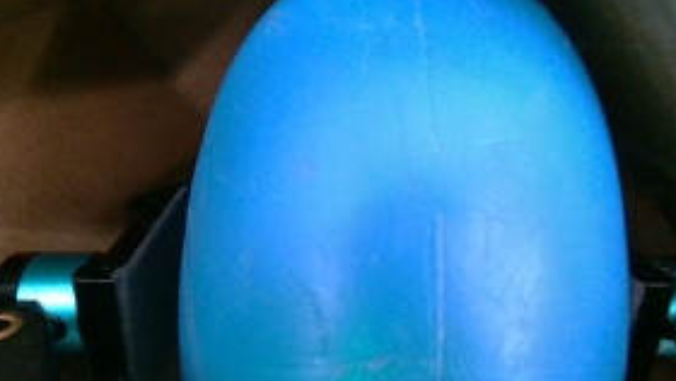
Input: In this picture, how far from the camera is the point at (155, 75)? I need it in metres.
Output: 0.193 metres
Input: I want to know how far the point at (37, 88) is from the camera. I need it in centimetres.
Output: 12.1 centimetres
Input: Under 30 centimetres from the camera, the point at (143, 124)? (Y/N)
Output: Y
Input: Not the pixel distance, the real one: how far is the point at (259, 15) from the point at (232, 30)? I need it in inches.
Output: 0.5 inches
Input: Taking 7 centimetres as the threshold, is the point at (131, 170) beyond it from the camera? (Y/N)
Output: Y
